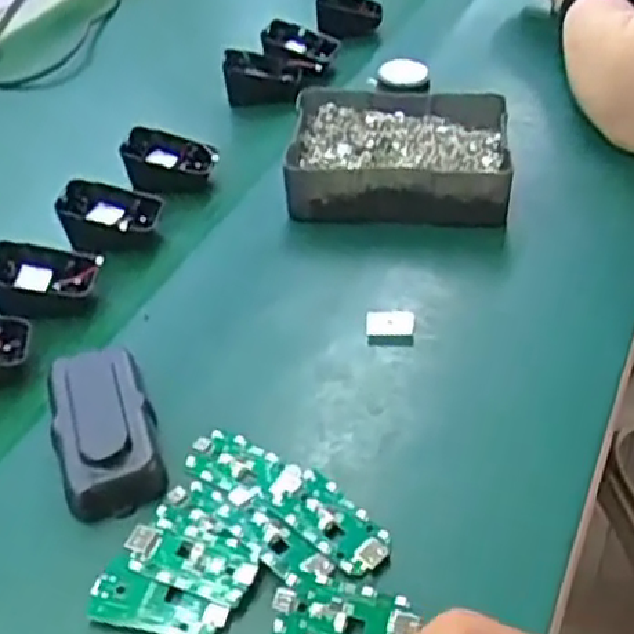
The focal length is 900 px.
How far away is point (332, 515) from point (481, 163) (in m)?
0.31

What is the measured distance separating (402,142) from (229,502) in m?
0.34

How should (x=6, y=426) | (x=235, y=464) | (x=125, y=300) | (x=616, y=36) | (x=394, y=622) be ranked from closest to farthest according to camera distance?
(x=394, y=622) < (x=235, y=464) < (x=6, y=426) < (x=125, y=300) < (x=616, y=36)

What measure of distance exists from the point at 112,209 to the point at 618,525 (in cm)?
71.9

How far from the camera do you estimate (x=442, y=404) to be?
1.750ft

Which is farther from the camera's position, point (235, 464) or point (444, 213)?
point (444, 213)

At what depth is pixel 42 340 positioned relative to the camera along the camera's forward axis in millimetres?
577

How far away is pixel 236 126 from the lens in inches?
32.74

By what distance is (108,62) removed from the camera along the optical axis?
2.996 feet

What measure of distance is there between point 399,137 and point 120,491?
357 millimetres

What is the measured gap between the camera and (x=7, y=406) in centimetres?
55.2

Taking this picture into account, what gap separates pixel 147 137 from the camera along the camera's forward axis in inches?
27.96

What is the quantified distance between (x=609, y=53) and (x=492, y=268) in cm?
25.0

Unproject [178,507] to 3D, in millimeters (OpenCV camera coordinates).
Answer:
(-70, 96, 464)

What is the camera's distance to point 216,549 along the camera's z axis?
43.7cm

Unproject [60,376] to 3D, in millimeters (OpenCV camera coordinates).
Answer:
(-143, 33, 512)

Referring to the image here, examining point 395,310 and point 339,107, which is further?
point 339,107

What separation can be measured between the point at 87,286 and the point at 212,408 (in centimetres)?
15.7

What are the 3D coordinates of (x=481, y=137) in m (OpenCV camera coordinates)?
(0.124, -0.136, 0.668)

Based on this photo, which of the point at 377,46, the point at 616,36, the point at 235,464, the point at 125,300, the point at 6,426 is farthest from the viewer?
the point at 377,46

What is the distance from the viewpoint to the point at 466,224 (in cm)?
64.1

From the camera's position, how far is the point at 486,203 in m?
0.62

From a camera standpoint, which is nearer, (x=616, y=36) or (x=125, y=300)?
(x=125, y=300)
